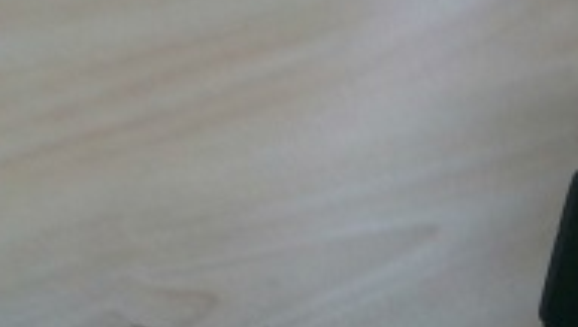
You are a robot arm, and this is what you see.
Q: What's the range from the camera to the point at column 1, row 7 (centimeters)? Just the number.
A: 23.3
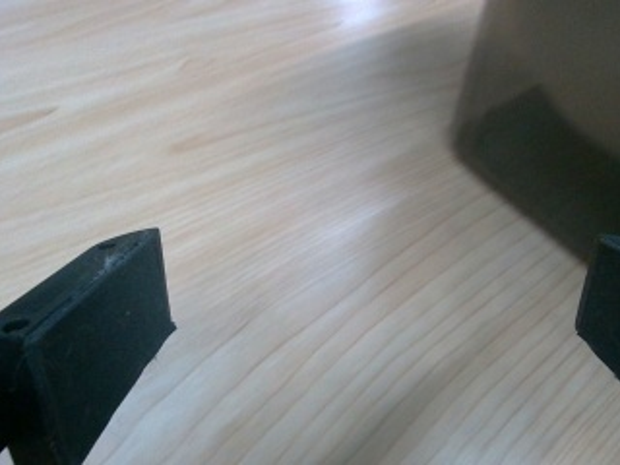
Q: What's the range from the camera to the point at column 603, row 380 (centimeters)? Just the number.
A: 13.9
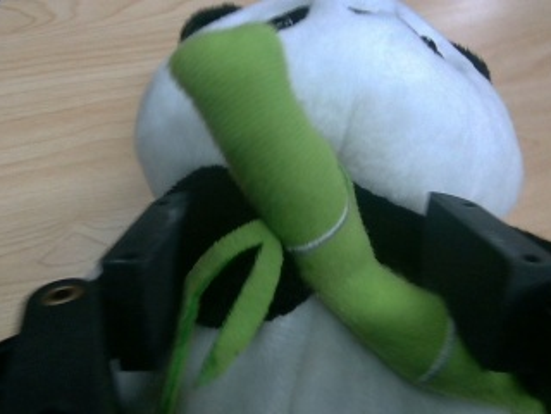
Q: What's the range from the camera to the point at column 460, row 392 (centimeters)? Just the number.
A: 8.0
